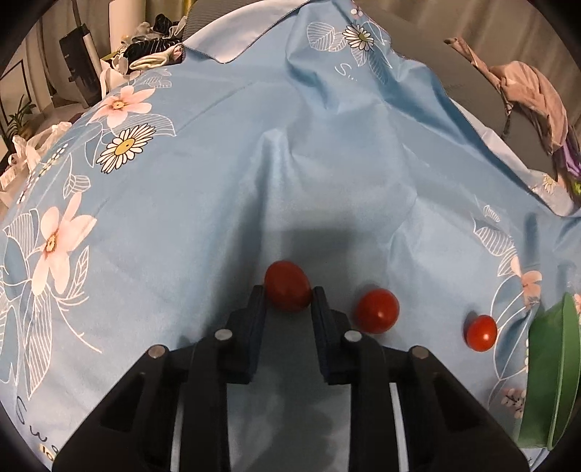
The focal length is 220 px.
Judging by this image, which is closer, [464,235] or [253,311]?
[253,311]

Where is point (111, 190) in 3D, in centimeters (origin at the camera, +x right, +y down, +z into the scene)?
(-14.7, -3.9, 13.6)

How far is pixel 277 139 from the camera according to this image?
5.69 inches

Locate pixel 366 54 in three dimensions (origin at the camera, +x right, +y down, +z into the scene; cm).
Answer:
(13.1, -32.0, 27.3)

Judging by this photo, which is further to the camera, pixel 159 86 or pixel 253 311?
pixel 159 86

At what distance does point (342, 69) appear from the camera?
30.1 centimetres

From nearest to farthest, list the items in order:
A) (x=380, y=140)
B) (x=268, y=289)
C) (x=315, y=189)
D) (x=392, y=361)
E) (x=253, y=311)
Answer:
1. (x=392, y=361)
2. (x=253, y=311)
3. (x=268, y=289)
4. (x=315, y=189)
5. (x=380, y=140)

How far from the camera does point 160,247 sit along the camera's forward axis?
12.6 centimetres

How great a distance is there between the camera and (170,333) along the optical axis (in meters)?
0.103

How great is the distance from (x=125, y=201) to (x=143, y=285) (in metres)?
0.072

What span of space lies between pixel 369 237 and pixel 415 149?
0.187m

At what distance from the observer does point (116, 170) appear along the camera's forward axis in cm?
14.5

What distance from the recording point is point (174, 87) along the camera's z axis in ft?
0.743

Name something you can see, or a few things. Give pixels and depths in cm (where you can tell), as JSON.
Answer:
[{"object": "green bowl", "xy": [548, 381]}, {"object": "blue flowered cloth", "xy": [254, 163], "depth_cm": 13.4}, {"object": "red tomato", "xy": [287, 285], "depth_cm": 11.4}]

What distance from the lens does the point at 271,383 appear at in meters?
0.101

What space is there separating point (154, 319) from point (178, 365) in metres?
0.052

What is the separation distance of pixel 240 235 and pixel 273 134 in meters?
0.080

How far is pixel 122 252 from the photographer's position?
4.62 inches
